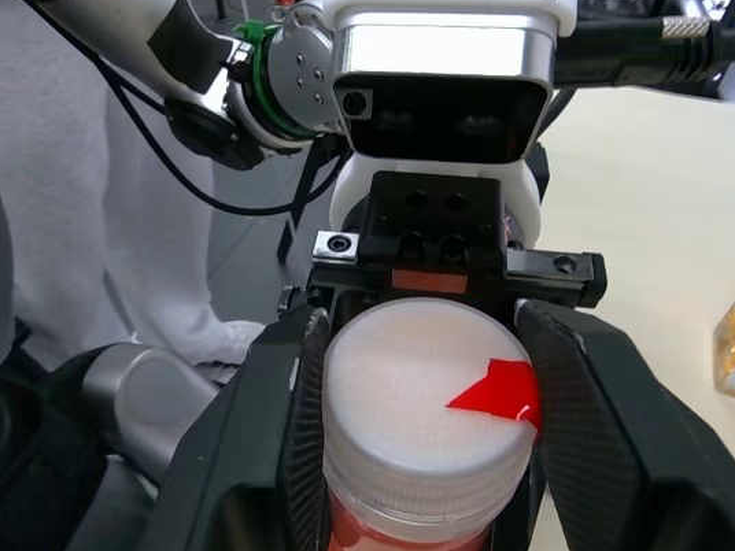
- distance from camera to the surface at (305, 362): 0.08 meters.
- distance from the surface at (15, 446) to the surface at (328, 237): 0.34 meters.
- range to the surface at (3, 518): 0.32 meters.
